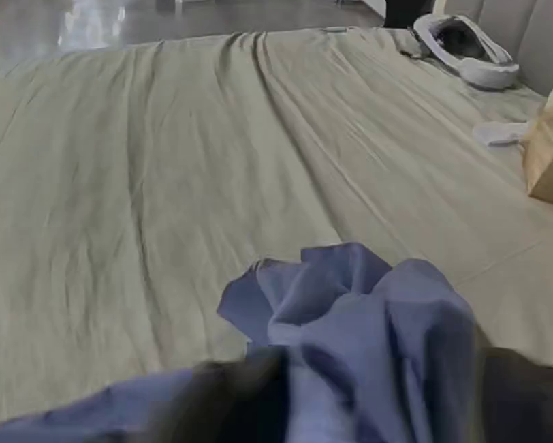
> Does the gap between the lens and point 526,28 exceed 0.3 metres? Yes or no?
yes
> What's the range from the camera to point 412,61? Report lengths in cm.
Close to 78.8 centimetres.
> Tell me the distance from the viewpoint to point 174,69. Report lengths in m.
Somewhere near 0.689 metres.
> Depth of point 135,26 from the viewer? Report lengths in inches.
Estimated at 96.7 inches.
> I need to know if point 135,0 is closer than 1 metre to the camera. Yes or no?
no
